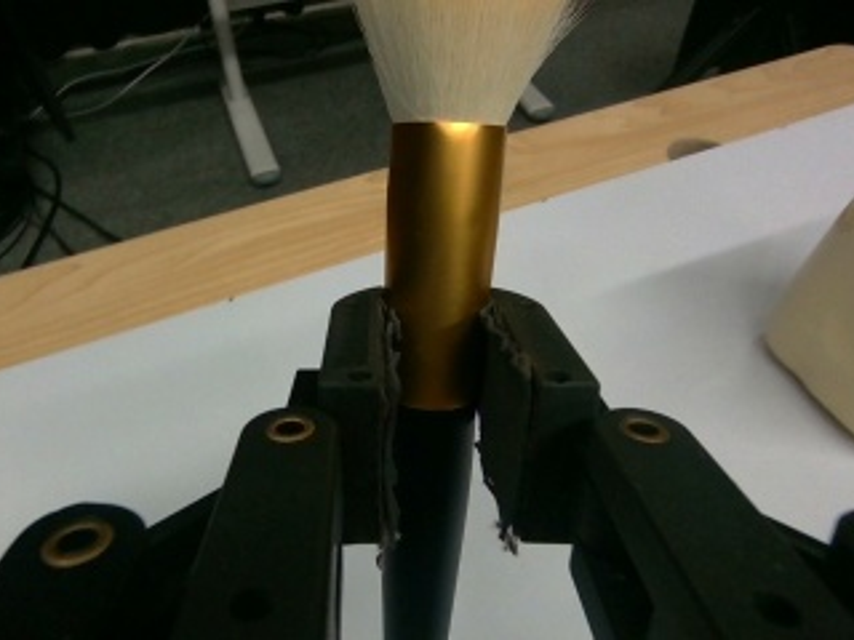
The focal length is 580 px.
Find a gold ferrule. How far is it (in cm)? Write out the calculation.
Location: (447, 153)
Edge pixels: (426, 409), (449, 125)
Apparent span = sqrt((449 - 426)^2 + (409 - 125)^2) = 285 px
Real span: about 4.1 cm
Depth = focal length * real span / apparent span = 580 * 4.1 / 285 = 8.3 cm
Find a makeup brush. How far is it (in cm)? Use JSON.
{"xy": [460, 49], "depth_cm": 7.4}
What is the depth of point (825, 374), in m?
0.252
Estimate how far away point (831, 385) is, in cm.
25.1
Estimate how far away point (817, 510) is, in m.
0.236
